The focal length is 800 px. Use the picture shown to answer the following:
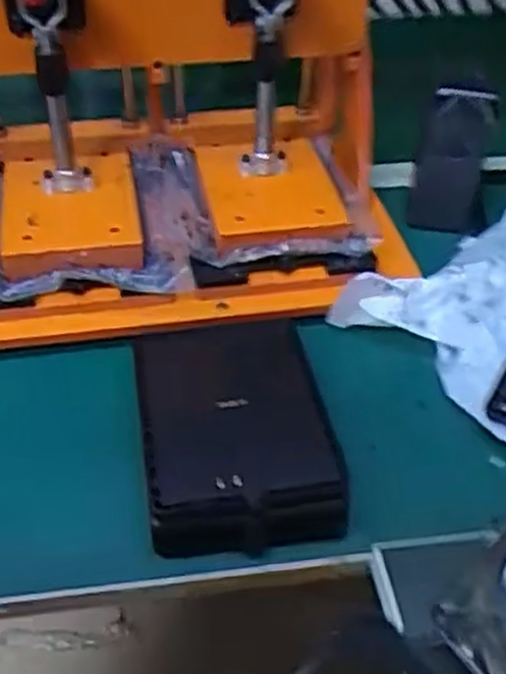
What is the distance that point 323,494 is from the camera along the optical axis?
0.470m

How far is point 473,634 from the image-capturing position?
388 millimetres

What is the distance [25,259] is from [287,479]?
25.7cm

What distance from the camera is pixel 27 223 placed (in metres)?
0.605

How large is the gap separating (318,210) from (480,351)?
6.44 inches

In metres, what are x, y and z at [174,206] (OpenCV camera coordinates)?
(-0.063, -0.105, 0.648)

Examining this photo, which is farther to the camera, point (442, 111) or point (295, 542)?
point (442, 111)

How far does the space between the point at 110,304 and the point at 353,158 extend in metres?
0.314

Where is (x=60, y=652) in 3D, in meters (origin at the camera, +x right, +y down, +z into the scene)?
(-0.291, 0.477, 1.200)

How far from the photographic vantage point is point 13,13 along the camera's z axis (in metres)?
0.562

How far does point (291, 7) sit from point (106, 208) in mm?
204

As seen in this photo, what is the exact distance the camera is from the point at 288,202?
2.079 ft

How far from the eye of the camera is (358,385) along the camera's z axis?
23.05 inches

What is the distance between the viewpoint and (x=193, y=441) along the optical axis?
0.500 metres

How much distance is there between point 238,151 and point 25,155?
0.596ft

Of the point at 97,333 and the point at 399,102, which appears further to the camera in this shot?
the point at 399,102

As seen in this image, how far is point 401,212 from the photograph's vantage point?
0.803 meters

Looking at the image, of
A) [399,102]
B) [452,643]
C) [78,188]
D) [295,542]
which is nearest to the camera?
[452,643]

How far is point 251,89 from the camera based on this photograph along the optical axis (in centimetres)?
71.4

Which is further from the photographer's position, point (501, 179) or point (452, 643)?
point (501, 179)

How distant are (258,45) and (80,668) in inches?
37.89

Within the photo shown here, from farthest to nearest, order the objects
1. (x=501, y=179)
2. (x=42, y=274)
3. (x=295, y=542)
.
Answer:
(x=501, y=179) → (x=42, y=274) → (x=295, y=542)

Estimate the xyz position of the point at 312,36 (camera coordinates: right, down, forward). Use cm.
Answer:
(4.6, -23.3, 62.8)
